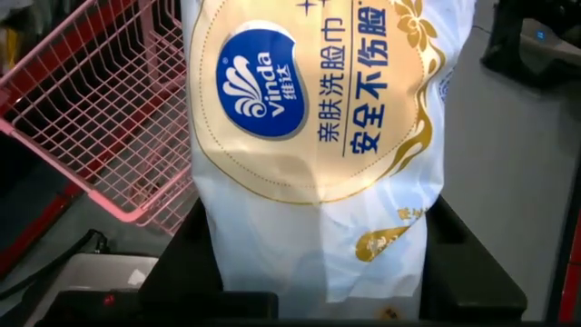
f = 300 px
What's the distance to the point at x=564, y=41 from the camera position?
A) 138 cm
B) 74 cm
C) 40 cm
D) 255 cm
=> A
the depth at the point at x=467, y=163?
A) 373 cm
B) 228 cm
C) 140 cm
D) 86 cm
=> C
Let me know the depth of the point at x=520, y=89.
A) 157 cm
B) 80 cm
C) 40 cm
=> A
Depth estimate for the point at x=539, y=220, please.
A) 142 cm
B) 223 cm
=> A
Would the point at x=551, y=134 be more than 280 cm from the camera in this shot?
A) Yes
B) No
=> B
Guess how far the point at x=573, y=159 is from the lens.
A) 36 cm
B) 75 cm
C) 321 cm
D) 155 cm
=> D
how far away is the point at x=559, y=262 from the camera in this shot
A) 79 cm
B) 137 cm
C) 46 cm
D) 27 cm
=> B
Estimate the distance that separates the point at x=551, y=134 and the point at x=573, y=159.
A) 26 cm
B) 17 cm
=> B
